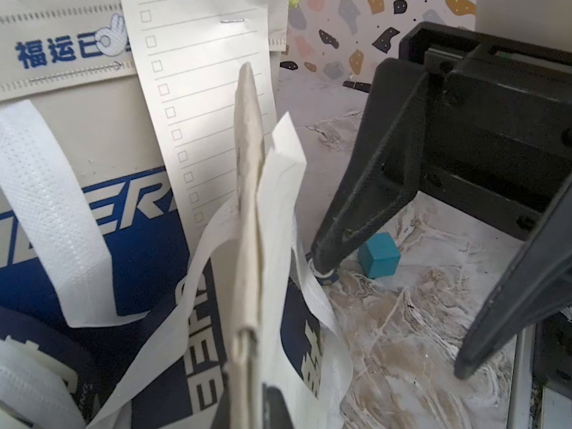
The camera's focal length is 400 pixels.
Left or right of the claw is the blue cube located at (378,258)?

right

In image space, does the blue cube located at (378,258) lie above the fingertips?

yes

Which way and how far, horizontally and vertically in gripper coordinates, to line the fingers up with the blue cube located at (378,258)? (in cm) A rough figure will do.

12 centimeters to the right; 15 centimeters down

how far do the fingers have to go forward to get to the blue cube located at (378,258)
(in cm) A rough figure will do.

25 centimeters

